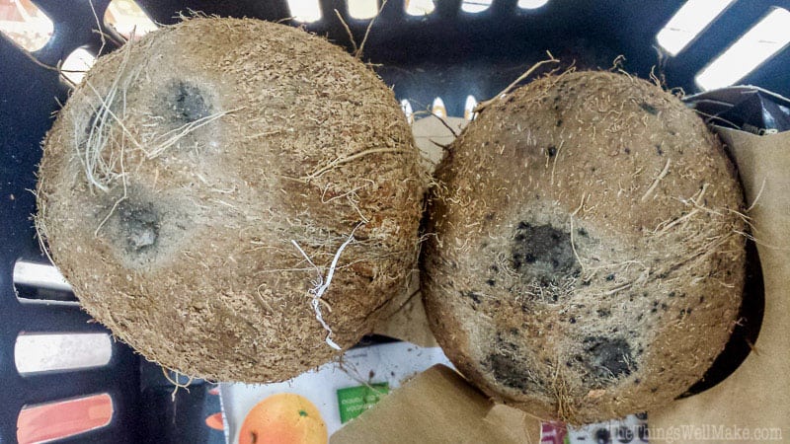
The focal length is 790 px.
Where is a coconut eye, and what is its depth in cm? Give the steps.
Pixel: (138, 226)
Opposite edges: (132, 204), (145, 250)
Apparent span = sqrt((145 - 132)^2 + (250 - 204)^2) = 48 px
Real span ≈ 1.5 cm
Distance = focal length * real span / apparent span = 790 * 1.5 / 48 = 24.7 cm
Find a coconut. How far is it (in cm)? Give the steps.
Pixel: (233, 196)
Opposite edges: (43, 155), (417, 241)
Apparent span = sqrt((417 - 43)^2 + (241 - 155)^2) = 384 px
Real span ≈ 12.2 cm
Distance = focal length * real span / apparent span = 790 * 12.2 / 384 = 25.1 cm
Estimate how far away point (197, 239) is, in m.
0.243
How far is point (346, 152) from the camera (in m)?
0.256
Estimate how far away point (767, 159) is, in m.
0.300
